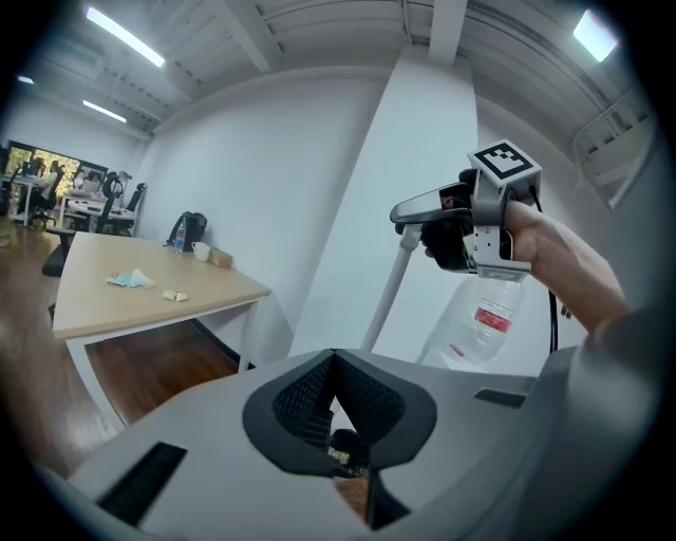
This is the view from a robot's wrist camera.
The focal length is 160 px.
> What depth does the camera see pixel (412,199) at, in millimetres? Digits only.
193
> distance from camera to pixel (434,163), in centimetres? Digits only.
56.0
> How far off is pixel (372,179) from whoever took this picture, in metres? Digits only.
0.621
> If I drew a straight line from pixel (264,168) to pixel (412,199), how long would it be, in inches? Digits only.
47.5
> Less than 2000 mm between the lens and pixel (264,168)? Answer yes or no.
yes
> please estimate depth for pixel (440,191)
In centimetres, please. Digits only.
16.0
